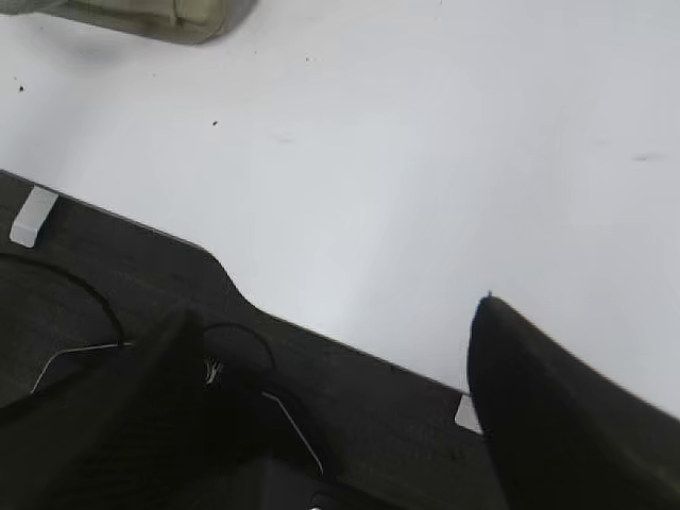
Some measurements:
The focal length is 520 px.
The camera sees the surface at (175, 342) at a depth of 101mm.
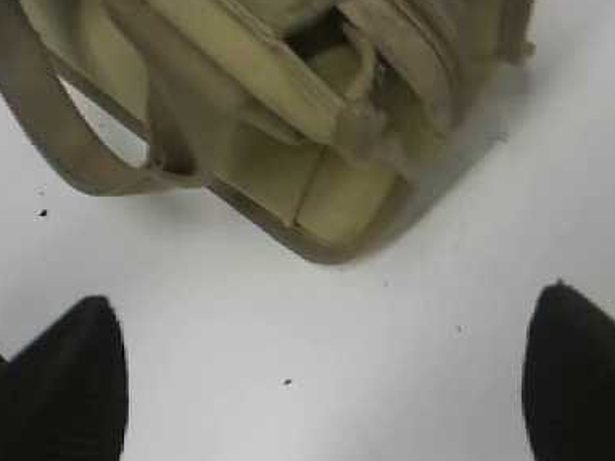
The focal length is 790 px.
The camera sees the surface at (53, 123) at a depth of 329mm.
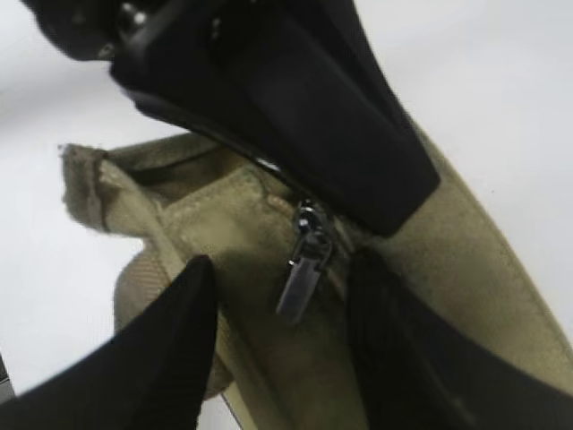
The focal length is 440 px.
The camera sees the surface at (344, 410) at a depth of 121mm.
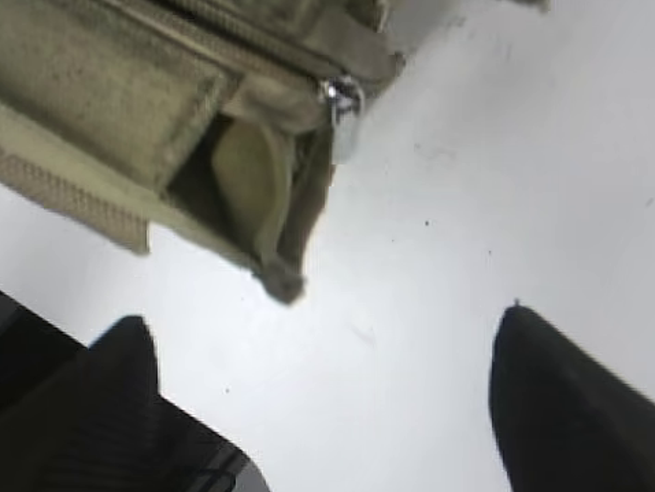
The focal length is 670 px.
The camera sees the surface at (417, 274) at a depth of 333mm.
